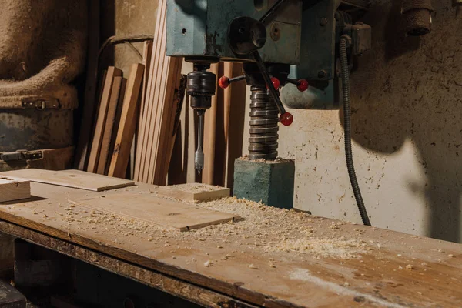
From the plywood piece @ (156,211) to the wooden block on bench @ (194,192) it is 0.16 m.
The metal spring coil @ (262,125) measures 0.06 m across.
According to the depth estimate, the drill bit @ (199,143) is 1.64 m from the camera.
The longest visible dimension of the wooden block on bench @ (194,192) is 0.16 m.
